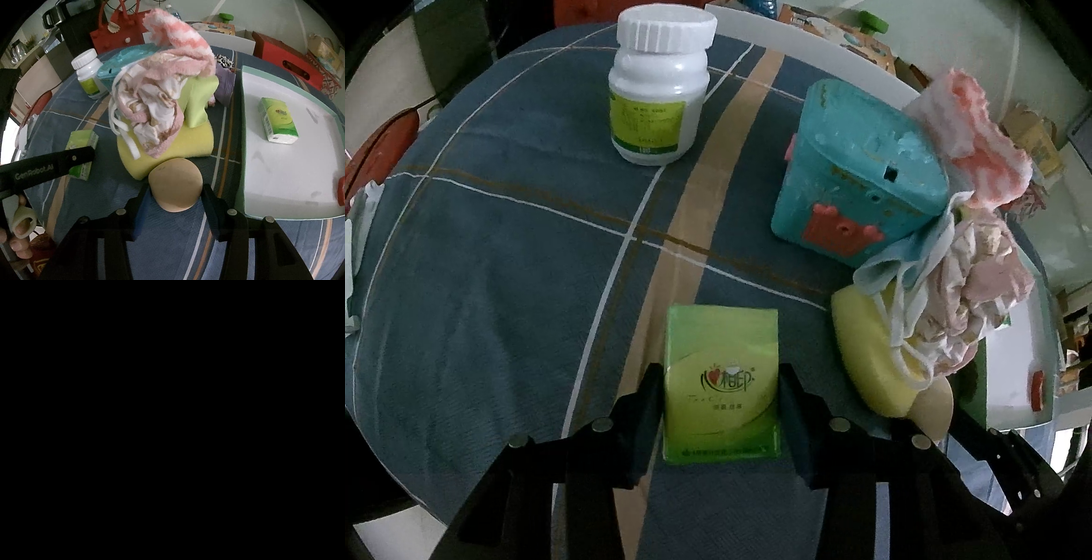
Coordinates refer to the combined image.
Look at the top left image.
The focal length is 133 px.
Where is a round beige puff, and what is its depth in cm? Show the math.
Position in the image: (175, 185)
Edge pixels: (165, 161), (189, 208)
Size in the image = sqrt((189 - 165)^2 + (208 - 161)^2) = 53 px
Actual size: about 4.8 cm
Distance = focal length * actual size / size in the image = 133 * 4.8 / 53 = 12.0 cm
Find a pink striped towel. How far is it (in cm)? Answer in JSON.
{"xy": [179, 41], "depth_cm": 8.9}
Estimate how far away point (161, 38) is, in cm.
10.0
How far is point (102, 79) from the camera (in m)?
0.13
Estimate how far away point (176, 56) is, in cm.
9.0
